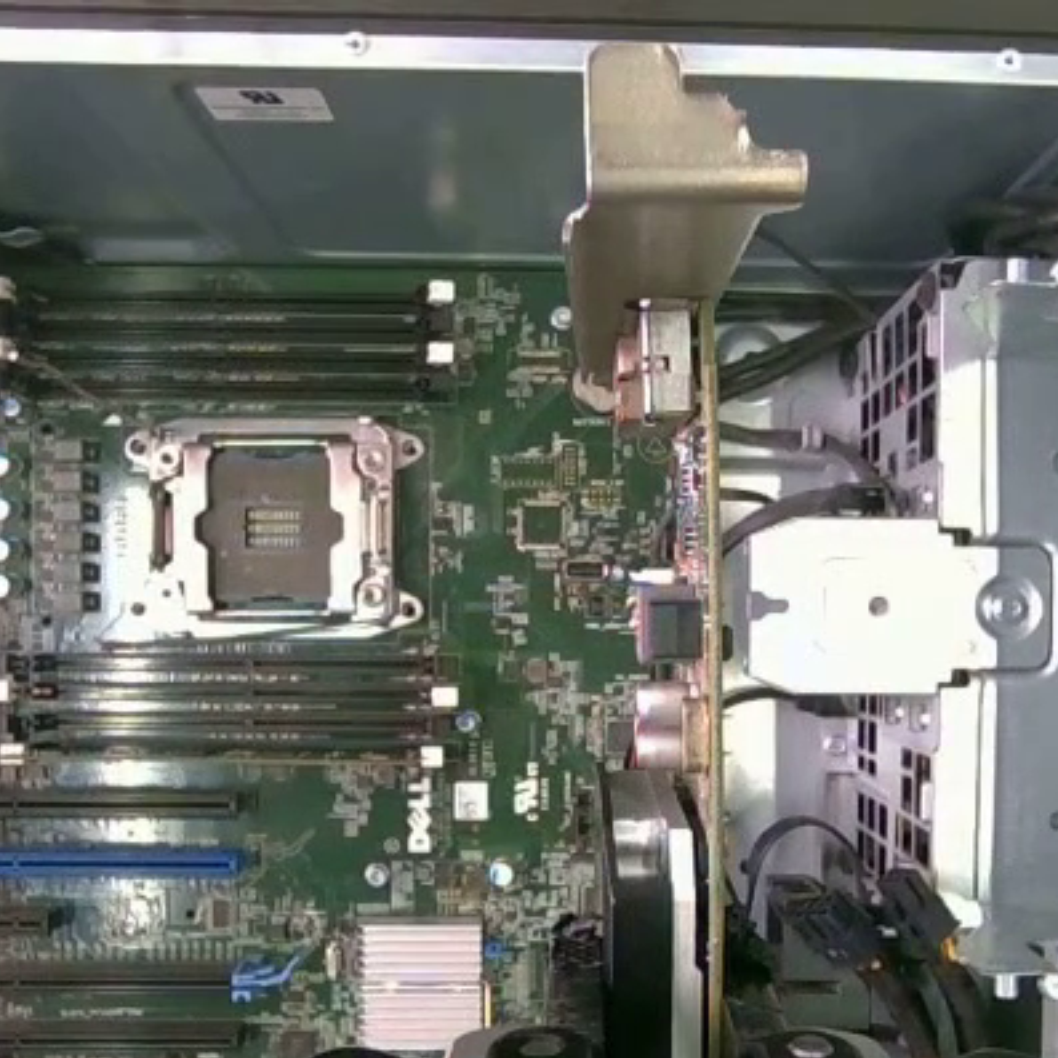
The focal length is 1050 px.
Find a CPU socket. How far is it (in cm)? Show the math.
Pixel: (273, 507)
Opposite edges: (153, 529), (393, 529)
Apparent size = 393 - 153 = 240 px
Actual size ≈ 8.2 cm
Distance = focal length × actual size / apparent size = 1050 × 8.2 / 240 = 35.9 cm
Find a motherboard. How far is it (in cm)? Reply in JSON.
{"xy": [243, 686], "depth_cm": 36.2}
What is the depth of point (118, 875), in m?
0.362
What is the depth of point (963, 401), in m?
0.291
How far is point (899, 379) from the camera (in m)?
0.332
